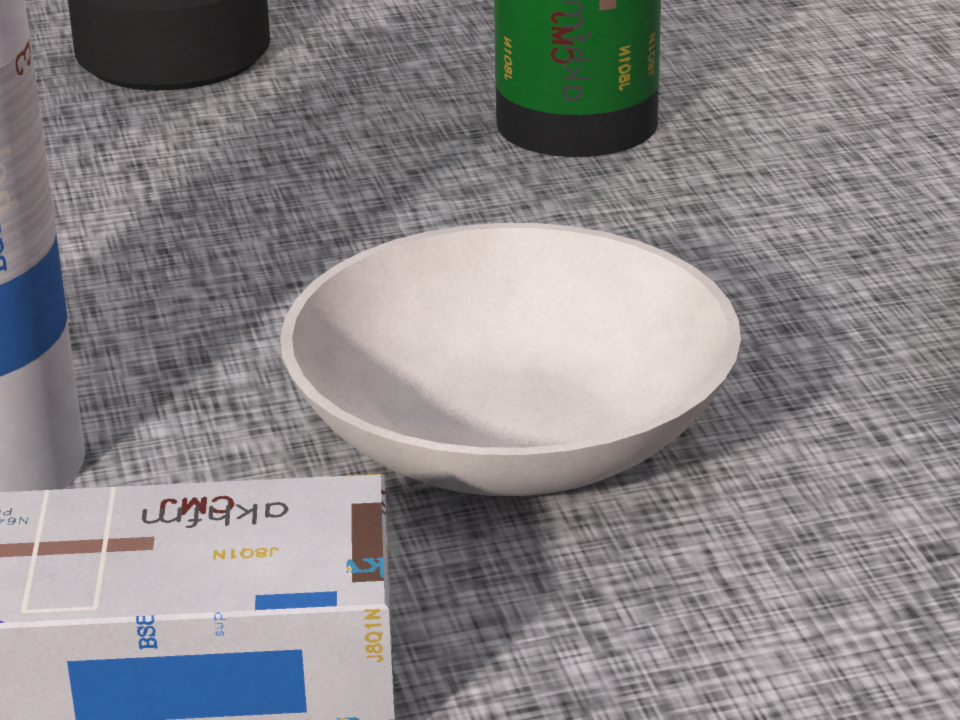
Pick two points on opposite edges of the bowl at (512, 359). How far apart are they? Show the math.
Actual size ≈ 11.1 cm
Endpoints: (283, 359), (735, 359)
Size in the image = 735 − 283 = 452 px
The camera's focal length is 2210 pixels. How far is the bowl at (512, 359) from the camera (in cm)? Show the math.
Depth = focal length × actual size / size in the image = 2210 × 11.1 / 452 = 54.3 cm
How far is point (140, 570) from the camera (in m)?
0.462
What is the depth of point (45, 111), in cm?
75.2
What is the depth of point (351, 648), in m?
0.455
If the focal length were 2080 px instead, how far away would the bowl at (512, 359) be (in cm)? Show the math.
Depth = focal length × actual size / size in the image = 2080 × 11.1 / 452 = 51.1 cm
